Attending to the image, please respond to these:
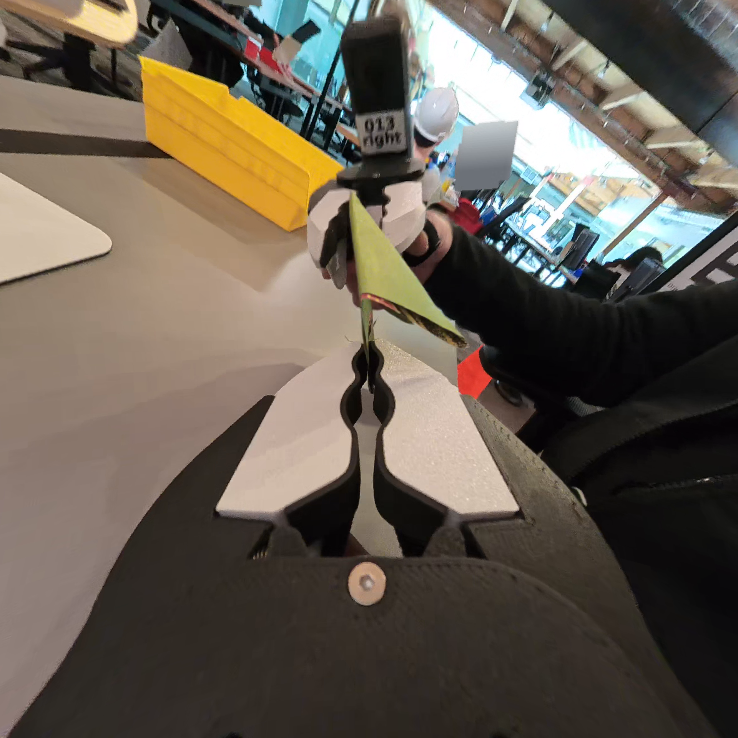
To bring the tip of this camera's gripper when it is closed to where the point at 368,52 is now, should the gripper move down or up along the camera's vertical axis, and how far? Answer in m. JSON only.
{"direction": "up", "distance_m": 0.201}

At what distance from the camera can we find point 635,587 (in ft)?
0.636

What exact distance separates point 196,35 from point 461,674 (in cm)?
347.3

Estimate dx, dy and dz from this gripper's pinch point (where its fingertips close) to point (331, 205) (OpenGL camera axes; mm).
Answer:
(-27, 106, -77)

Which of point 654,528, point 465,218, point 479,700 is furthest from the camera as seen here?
point 465,218

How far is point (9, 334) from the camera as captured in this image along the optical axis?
0.201m

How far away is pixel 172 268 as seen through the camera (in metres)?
0.324

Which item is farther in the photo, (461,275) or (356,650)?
(461,275)

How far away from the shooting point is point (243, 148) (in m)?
0.467

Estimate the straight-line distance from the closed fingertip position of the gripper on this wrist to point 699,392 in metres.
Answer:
0.332

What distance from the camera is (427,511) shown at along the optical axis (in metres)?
0.064

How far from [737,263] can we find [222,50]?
3.333 m

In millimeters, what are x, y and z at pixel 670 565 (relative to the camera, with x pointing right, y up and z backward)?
(182, -119, -187)

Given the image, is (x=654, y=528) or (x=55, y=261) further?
(x=55, y=261)

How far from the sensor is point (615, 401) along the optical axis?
40.2 centimetres

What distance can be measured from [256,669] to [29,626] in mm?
167

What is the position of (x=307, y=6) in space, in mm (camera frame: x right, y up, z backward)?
(-900, 5322, -4544)

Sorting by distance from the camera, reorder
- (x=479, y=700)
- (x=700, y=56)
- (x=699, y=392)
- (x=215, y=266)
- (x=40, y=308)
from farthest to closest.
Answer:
(x=700, y=56), (x=215, y=266), (x=699, y=392), (x=40, y=308), (x=479, y=700)

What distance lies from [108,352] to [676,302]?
57.3cm

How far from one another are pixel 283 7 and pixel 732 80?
509.1 cm

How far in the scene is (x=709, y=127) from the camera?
10.165 feet

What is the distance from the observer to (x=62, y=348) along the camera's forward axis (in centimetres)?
21.2

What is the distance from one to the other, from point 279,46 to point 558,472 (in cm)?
392.9

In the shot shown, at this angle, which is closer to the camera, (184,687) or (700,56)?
(184,687)

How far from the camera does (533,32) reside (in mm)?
4983

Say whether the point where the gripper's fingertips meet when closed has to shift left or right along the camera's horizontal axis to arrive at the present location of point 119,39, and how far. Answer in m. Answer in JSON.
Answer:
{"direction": "left", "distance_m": 0.189}

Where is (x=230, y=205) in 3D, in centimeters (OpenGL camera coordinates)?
(-22.3, 26.2, -49.6)
